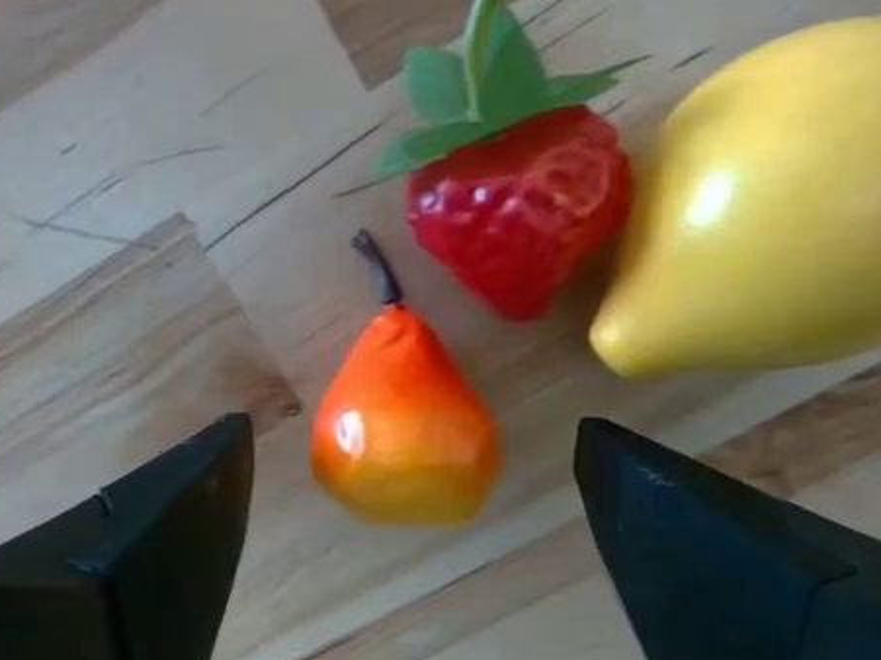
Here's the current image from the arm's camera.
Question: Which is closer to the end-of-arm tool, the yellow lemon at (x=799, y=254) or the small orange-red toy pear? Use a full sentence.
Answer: Between the yellow lemon and the small orange-red toy pear, my fingertips are closest to the small orange-red toy pear.

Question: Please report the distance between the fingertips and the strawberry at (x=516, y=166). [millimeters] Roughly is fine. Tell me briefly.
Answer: Distance from the fingertips to the strawberry at (x=516, y=166): 51 mm.

